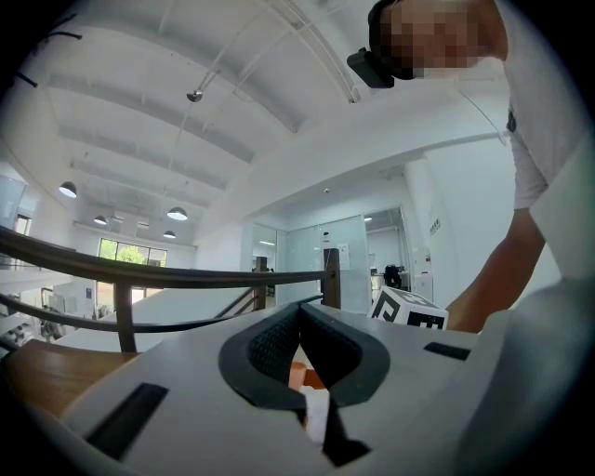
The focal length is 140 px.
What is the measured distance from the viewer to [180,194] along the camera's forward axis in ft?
14.499

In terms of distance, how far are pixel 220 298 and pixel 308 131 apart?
11.376ft

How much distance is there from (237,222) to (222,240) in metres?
1.012

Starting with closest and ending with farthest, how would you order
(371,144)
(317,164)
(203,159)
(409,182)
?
1. (371,144)
2. (317,164)
3. (409,182)
4. (203,159)

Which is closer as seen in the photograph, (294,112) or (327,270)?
(327,270)

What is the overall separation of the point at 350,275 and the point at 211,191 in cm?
553.7

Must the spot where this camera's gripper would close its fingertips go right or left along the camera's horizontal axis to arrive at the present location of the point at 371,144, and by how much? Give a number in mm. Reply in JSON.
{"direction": "right", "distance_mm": 997}

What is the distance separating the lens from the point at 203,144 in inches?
109.84

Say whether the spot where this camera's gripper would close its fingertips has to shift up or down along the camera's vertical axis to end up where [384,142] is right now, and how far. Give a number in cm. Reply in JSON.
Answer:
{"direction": "up", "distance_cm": 132.7}

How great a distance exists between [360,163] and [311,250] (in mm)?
3223

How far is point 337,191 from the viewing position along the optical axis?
4.252 m

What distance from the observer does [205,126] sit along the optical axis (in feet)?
7.810

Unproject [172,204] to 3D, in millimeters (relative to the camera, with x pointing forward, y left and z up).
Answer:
(4696, 5363, 1423)

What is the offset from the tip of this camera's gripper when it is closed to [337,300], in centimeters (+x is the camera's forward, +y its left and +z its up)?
(152.5, -47.6, -73.6)

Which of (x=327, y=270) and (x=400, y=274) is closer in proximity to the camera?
(x=327, y=270)

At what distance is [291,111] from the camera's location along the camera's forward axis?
2276 mm

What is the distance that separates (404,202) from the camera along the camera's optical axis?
10.081ft

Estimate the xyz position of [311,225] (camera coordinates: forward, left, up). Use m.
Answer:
(4.642, -0.427, 0.404)

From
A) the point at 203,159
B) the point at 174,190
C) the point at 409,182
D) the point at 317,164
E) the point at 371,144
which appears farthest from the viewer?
the point at 174,190

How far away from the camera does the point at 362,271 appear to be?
3563mm

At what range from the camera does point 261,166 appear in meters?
3.262

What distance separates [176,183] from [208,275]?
5.471 metres

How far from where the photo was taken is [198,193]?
463.6 cm

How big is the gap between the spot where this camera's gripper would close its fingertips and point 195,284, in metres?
0.576

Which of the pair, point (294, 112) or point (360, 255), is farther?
point (360, 255)

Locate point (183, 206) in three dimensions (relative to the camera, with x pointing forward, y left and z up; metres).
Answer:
(5.043, 5.015, 1.338)

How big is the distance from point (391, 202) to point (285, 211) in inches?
139.96
